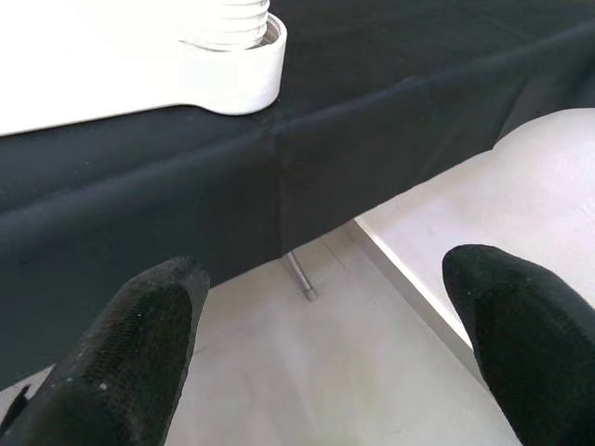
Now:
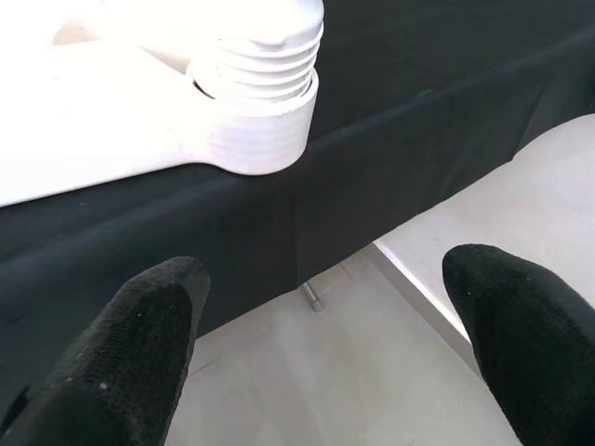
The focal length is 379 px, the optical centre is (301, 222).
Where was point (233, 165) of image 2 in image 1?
[217, 107]
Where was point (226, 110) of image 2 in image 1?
[208, 50]
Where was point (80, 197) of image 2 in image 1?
[83, 129]
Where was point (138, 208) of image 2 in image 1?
[133, 140]
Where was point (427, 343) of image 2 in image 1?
[418, 335]
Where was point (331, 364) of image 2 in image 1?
[324, 353]
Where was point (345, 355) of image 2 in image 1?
[338, 345]
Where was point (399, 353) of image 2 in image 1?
[391, 344]
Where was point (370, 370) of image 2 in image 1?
[362, 360]
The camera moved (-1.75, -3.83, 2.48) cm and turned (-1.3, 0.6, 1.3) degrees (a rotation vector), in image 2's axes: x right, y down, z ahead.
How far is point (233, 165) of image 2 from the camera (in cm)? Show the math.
Match in image 1: (217, 107)
Lens distortion: small
Without the rotation = (217, 107) rotated by (1.3, -0.6, -1.3) degrees = (209, 99)
Parallax in y = 99 - 165 = -66 px
Pixels from centre = 99 - 222 = -123 px
Depth = (focal length * move down - pixels from centre * move ahead) / parallax = (379 * (-3.83) - (-123) * 2.48) / (-66) = (-1451.57 - (-305.04)) / (-66) = -1146.53 / (-66) = 17.4 cm
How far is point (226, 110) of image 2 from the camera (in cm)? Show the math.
Match in image 1: (208, 50)
Lens distortion: small
Without the rotation = (208, 50) rotated by (1.3, -0.6, -1.3) degrees = (199, 41)
Parallax in y = 41 - 110 = -69 px
Pixels from centre = 41 - 222 = -181 px
Depth = (focal length * move down - pixels from centre * move ahead) / parallax = (379 * (-3.83) - (-181) * 2.48) / (-69) = (-1451.57 - (-448.88)) / (-69) = -1002.69 / (-69) = 14.5 cm
